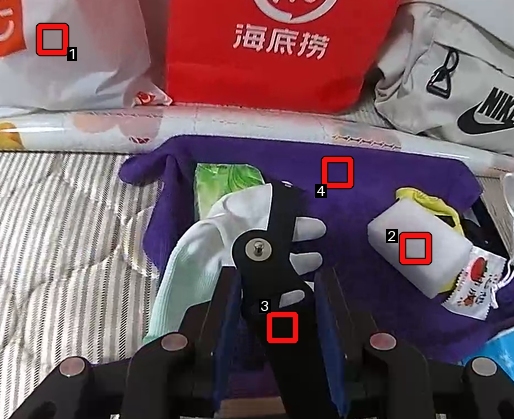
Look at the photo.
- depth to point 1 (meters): 0.210
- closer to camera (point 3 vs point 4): point 3
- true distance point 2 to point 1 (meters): 0.333
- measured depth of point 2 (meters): 0.244
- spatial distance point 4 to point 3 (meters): 0.226
